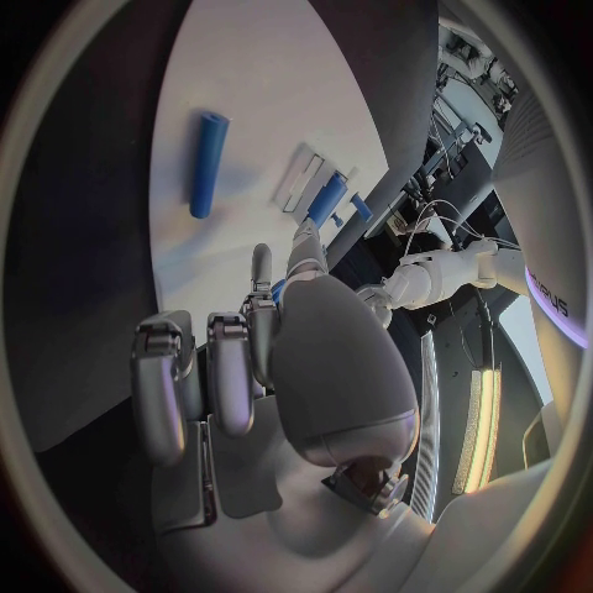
Input: What's the length of the vector from the surface at (245,192) to the surface at (331,177), in centimeters? Just the number.
Output: 8.8
Input: What's the length of the vector from the surface at (195,239) to the surface at (157,178), in centimeters? Just the number.
Output: 5.6
Input: What's the length of the vector from the surface at (342,119) to the surface at (250,174), in centimeters? Just the number.
Output: 10.0
Input: Who's farther from the camera here, the surface at (342,119) or the surface at (246,129)?
Output: surface at (342,119)
Input: Tell me the distance between the camera and the surface at (245,192). (in centimeters) Just the number.
Output: 12.2
Input: The surface at (195,239) vs the surface at (331,177): is the first one farther from the camera?
Output: no
